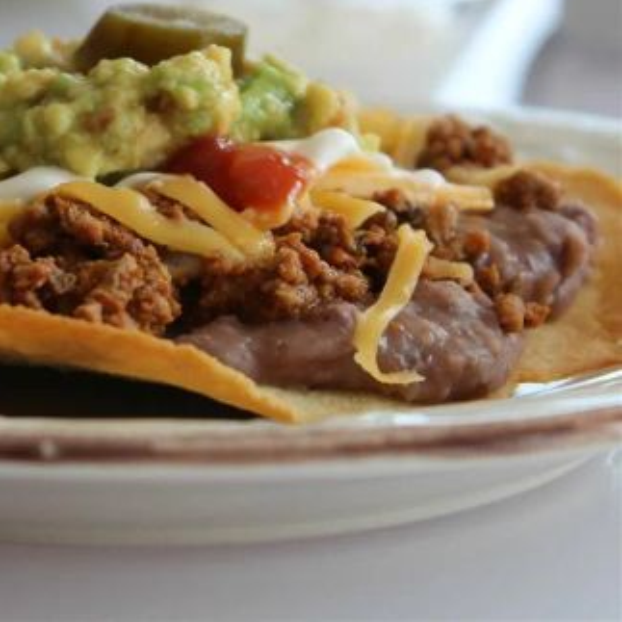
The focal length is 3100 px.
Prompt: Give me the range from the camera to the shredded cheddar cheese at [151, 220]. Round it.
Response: Approximately 42 centimeters

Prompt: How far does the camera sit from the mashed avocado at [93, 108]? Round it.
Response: Approximately 44 centimeters

